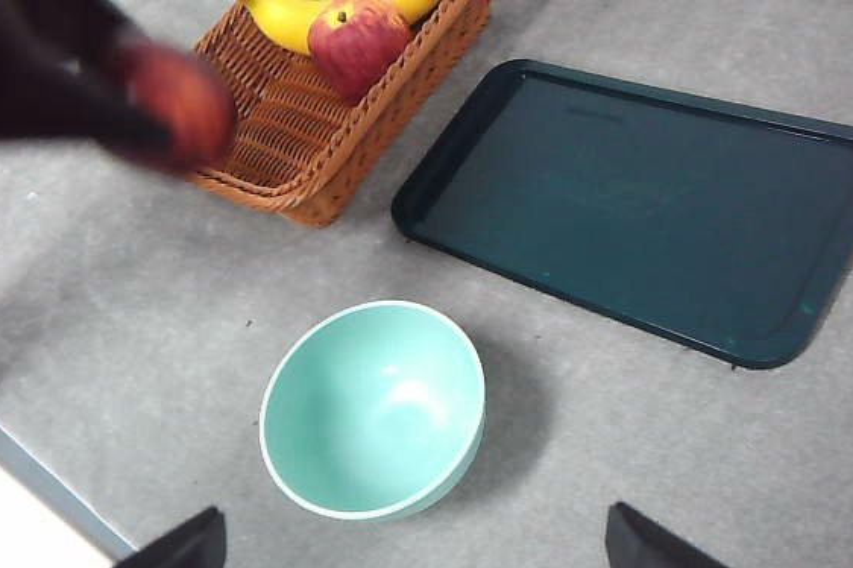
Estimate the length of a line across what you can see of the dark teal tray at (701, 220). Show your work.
Actual span ≈ 26.8 cm
Edge pixels: (456, 115), (846, 264)
Span in the image = √((846 − 456)² + (264 − 115)²) = 417 px
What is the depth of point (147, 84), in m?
0.260
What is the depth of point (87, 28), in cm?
27.9
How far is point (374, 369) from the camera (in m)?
0.395
